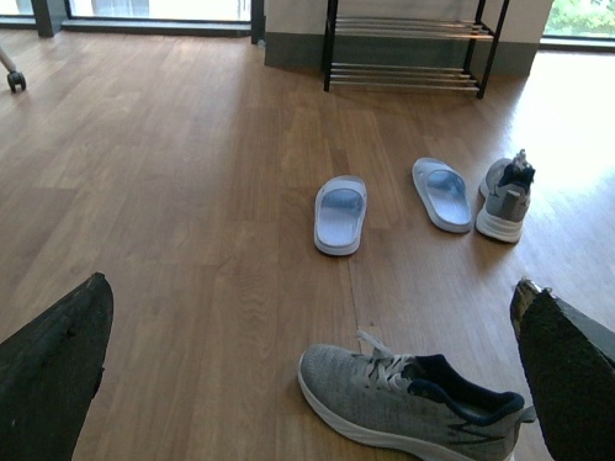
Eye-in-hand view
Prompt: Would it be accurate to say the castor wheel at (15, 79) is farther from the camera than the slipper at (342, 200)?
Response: Yes

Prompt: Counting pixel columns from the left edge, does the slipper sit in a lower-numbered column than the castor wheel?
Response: No

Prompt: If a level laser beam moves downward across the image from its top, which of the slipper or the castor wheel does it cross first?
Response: The castor wheel

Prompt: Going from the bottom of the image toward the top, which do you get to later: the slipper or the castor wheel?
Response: The castor wheel

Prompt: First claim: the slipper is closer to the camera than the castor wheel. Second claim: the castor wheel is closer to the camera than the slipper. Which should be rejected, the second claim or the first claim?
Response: The second claim

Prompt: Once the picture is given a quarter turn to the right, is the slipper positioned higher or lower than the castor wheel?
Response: Lower

